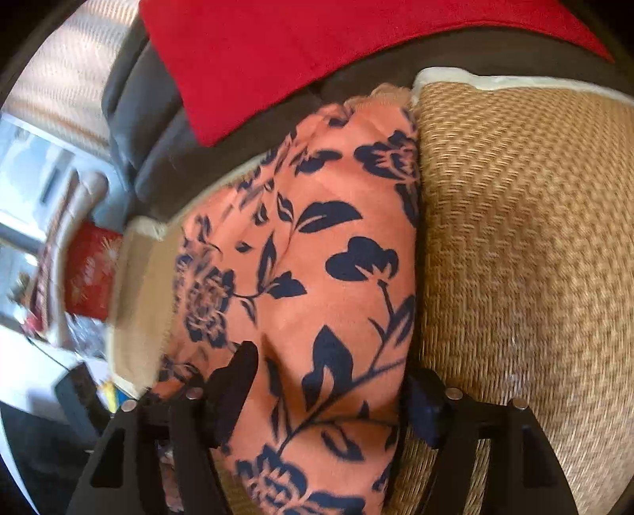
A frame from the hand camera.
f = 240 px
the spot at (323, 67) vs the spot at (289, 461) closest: The spot at (289, 461)
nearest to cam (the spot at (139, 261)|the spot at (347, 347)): The spot at (347, 347)
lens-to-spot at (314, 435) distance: 83 millimetres
